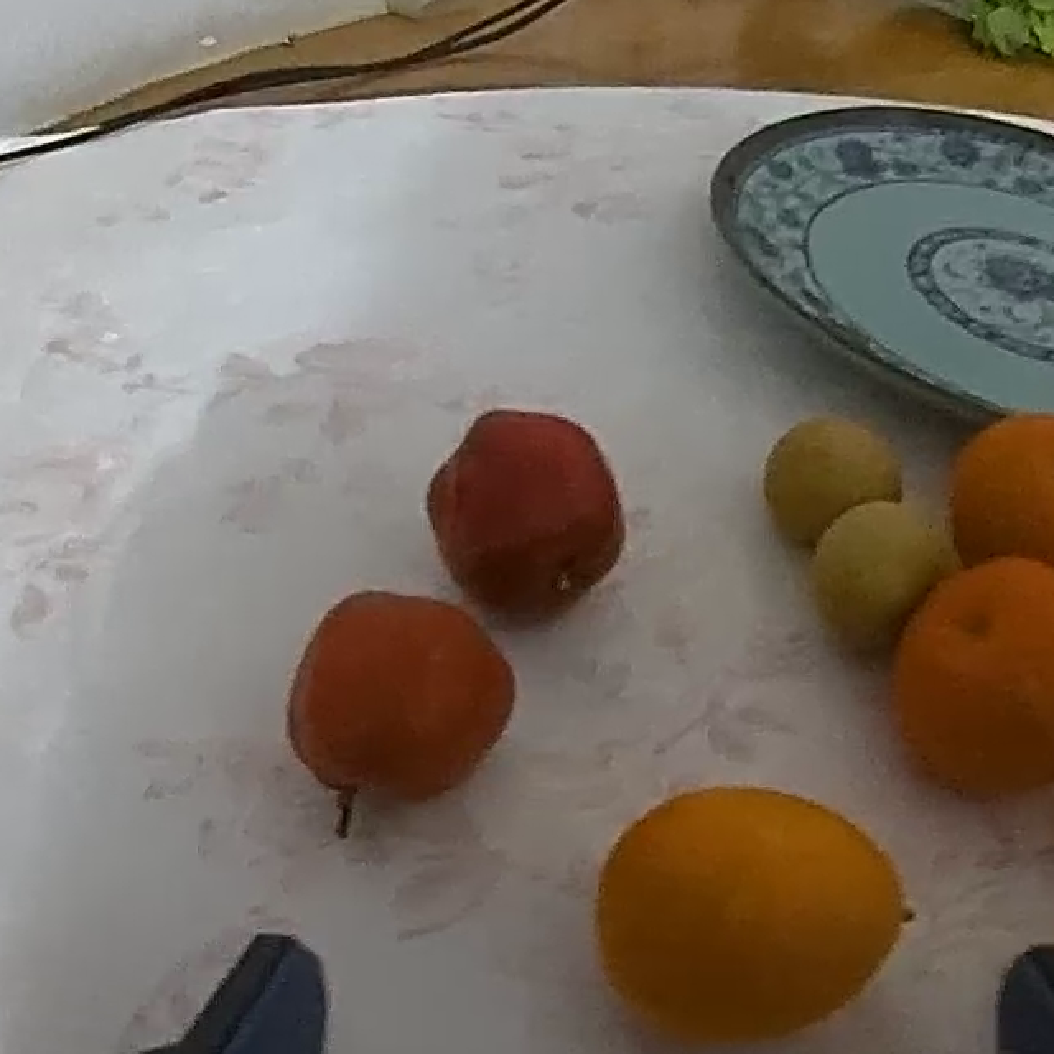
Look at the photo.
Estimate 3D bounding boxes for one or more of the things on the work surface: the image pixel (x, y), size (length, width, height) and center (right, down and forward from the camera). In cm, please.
- orange fruit: [728, 914]; [3.6, 2.5, 3.1]; [2.6, 5.1, 11.4] cm

